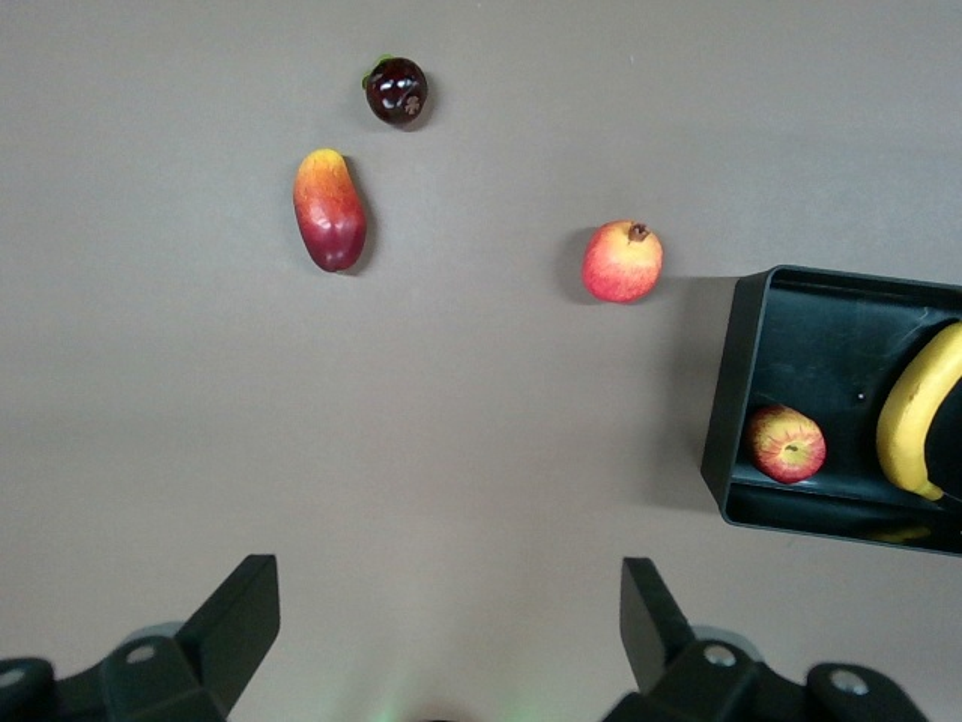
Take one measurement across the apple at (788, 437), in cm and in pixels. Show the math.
Actual span ≈ 6.7 cm
Edge pixels: (766, 475), (802, 415)
Span in the image = √((802 - 766)² + (475 - 415)²) = 70 px
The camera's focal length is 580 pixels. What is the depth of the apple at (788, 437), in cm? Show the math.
Depth = focal length · actual span / span in the image = 580 · 6.7 / 70 = 55.5 cm
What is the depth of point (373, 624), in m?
0.698
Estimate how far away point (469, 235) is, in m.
0.616
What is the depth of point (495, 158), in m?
0.602
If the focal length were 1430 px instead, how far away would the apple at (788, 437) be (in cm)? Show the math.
Depth = focal length · actual span / span in the image = 1430 · 6.7 / 70 = 136.9 cm
